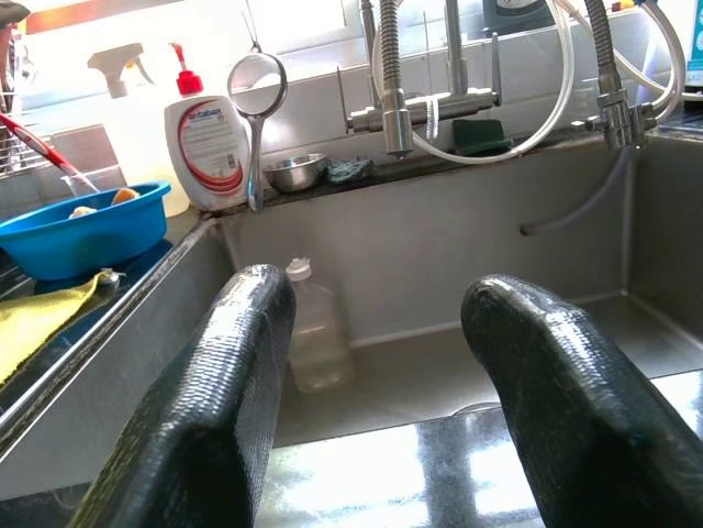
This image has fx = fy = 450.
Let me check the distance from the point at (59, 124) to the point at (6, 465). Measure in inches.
23.8

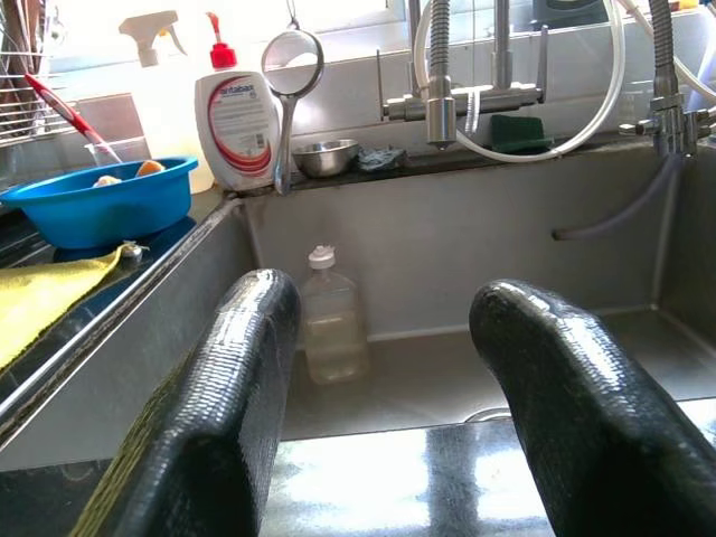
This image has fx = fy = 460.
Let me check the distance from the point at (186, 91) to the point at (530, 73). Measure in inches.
15.9

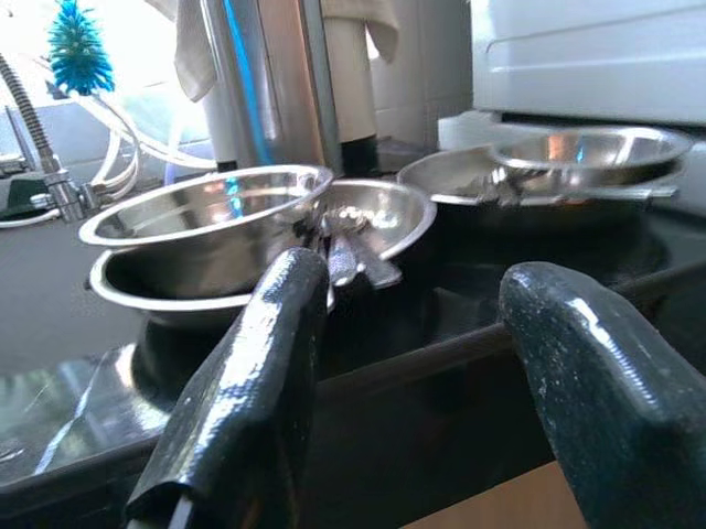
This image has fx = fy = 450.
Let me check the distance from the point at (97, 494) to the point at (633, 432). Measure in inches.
6.8

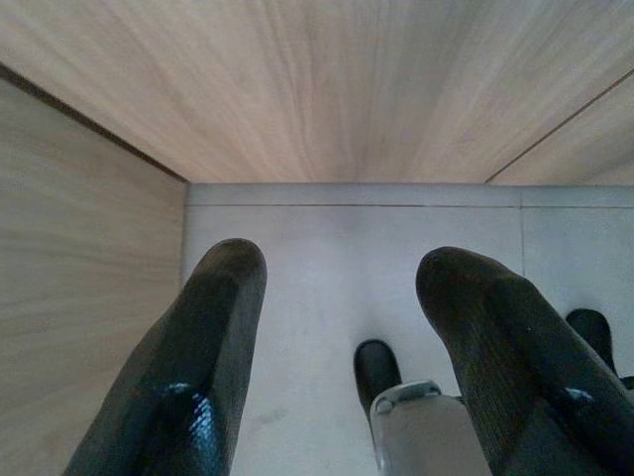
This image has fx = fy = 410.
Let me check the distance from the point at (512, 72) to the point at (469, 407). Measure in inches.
10.7

